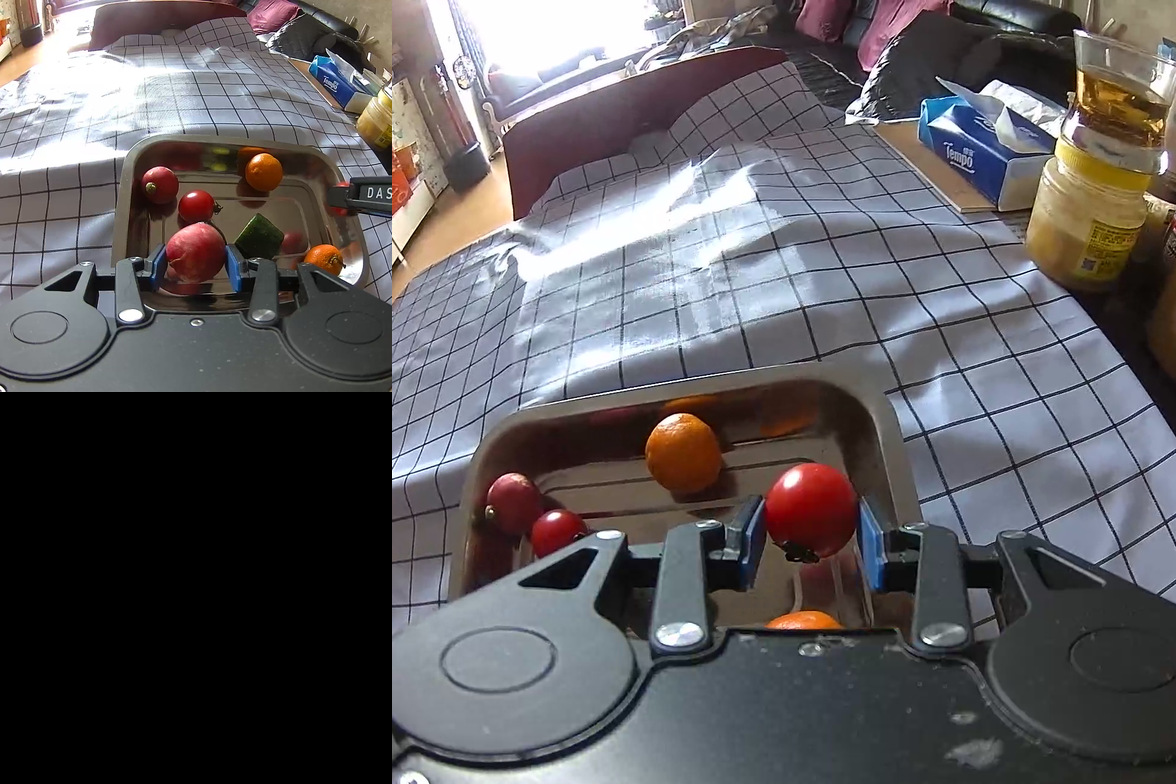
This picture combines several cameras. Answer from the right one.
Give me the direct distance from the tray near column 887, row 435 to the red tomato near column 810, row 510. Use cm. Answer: 9.5 centimeters
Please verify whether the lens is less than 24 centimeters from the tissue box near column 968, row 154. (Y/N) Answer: N
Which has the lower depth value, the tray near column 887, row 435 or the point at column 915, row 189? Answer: the tray near column 887, row 435
